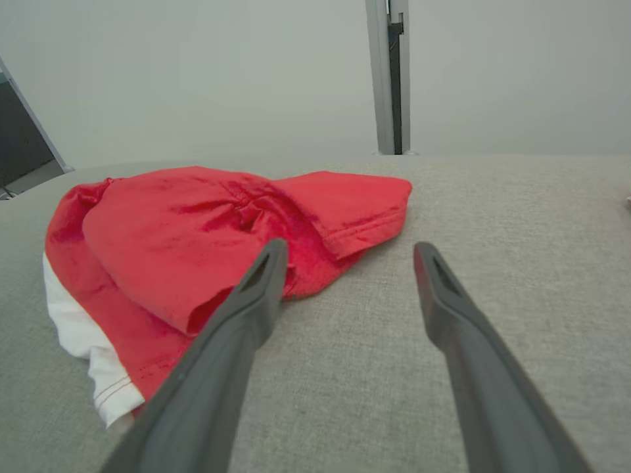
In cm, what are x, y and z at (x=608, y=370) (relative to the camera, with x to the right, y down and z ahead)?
(14.1, 6.5, 13.7)

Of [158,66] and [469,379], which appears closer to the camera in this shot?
[469,379]

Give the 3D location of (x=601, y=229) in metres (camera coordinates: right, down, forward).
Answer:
(0.209, -0.005, 0.212)

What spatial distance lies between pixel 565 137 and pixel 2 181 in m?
2.469

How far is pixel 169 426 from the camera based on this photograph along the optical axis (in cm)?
5.8

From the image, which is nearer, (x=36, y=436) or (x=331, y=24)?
(x=36, y=436)

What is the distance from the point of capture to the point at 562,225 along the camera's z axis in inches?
8.81

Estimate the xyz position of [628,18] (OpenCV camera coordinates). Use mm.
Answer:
(488, -344, 429)

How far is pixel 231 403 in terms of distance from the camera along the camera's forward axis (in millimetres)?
67

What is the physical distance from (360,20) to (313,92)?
0.161 m

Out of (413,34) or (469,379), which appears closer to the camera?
(469,379)

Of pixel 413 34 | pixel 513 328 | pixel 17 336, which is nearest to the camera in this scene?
pixel 513 328

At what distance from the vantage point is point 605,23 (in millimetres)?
444

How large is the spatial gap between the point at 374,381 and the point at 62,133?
1146mm

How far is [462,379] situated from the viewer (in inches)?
2.55

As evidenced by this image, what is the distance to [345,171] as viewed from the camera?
37.5cm

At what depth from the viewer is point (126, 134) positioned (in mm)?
893

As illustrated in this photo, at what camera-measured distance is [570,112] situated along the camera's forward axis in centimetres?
53.1

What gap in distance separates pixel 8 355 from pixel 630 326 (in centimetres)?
38.7

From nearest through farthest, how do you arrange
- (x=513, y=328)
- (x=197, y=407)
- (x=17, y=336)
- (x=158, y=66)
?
(x=197, y=407)
(x=513, y=328)
(x=17, y=336)
(x=158, y=66)

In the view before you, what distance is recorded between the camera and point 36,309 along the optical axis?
26.7cm

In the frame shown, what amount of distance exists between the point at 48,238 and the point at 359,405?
0.900ft

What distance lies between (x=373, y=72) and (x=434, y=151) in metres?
0.203
